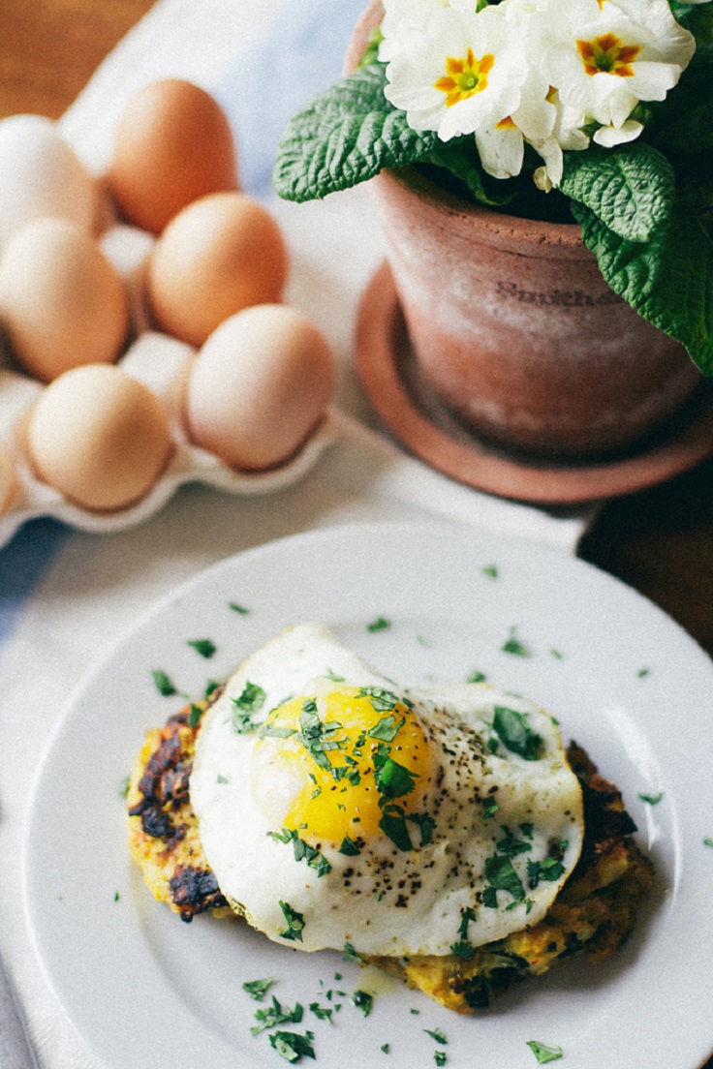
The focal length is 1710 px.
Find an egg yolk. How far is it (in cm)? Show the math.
Location: (348, 762)
Opposite edges: (256, 741), (426, 783)
Size in pixels = √((426 − 256)² + (783 − 741)²) = 175 px
Actual size ≈ 4.6 cm
Depth = focal length × actual size ÷ size in pixels = 1710 × 4.6 ÷ 175 = 44.9 cm
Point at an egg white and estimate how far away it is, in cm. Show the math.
Location: (383, 874)
Opposite edges: (190, 781), (578, 852)
Size in pixels = √((578 − 190)² + (852 − 781)²) = 394 px
Actual size ≈ 10.5 cm
Depth = focal length × actual size ÷ size in pixels = 1710 × 10.5 ÷ 394 = 45.6 cm
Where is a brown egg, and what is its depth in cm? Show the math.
Location: (258, 386)
Opposite edges: (221, 456), (298, 314)
Size in pixels = √((298 − 221)² + (456 − 314)²) = 162 px
Actual size ≈ 5.2 cm
Depth = focal length × actual size ÷ size in pixels = 1710 × 5.2 ÷ 162 = 54.9 cm
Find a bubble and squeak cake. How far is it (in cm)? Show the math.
Location: (385, 821)
Opposite edges: (137, 761), (646, 890)
Size in pixels = √((646 − 137)² + (890 − 761)²) = 525 px
Actual size ≈ 13.9 cm
Depth = focal length × actual size ÷ size in pixels = 1710 × 13.9 ÷ 525 = 45.3 cm
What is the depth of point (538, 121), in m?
0.428
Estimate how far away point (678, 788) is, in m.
0.477
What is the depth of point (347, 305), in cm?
61.1
